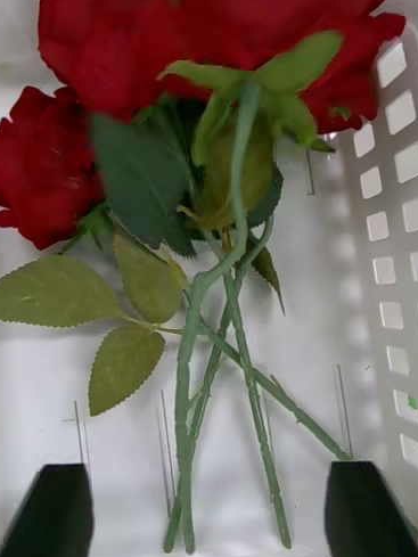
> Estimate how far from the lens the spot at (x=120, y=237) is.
23.3 centimeters
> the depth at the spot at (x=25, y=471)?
26.5 centimeters
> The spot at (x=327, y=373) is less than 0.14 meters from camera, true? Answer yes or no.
no
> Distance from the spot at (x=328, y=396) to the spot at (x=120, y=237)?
15.4 centimeters
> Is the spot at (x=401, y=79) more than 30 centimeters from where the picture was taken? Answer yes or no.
no
